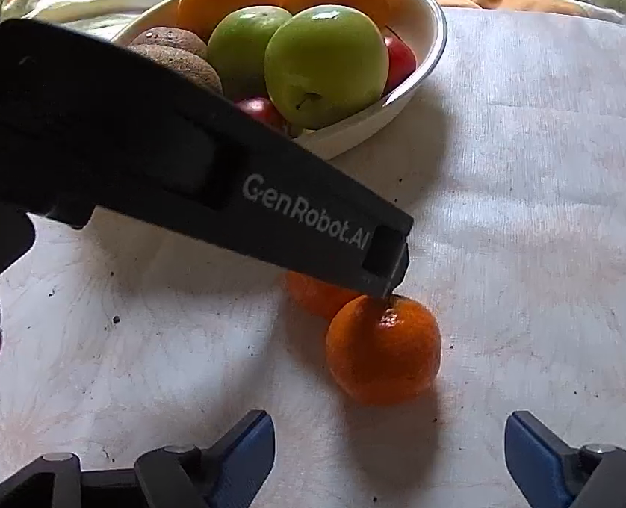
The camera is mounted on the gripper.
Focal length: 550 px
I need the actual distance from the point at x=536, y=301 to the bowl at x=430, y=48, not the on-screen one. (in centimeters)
13.5
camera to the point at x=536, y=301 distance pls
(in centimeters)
19.7
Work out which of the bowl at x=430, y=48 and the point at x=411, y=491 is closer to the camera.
point at x=411, y=491
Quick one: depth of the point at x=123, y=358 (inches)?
8.3
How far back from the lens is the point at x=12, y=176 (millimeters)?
68
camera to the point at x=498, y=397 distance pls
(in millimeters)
177
